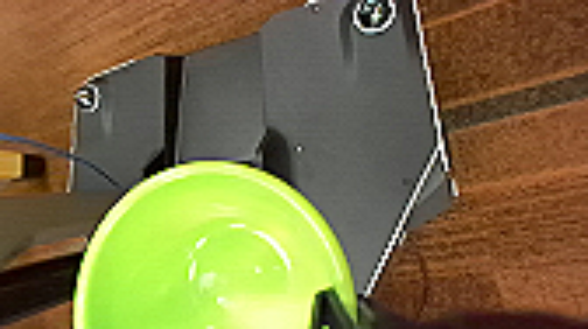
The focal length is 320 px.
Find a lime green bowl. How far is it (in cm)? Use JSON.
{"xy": [215, 253], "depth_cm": 16.8}
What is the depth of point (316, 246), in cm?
15.5
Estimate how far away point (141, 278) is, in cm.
15.8
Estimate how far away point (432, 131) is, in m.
0.39
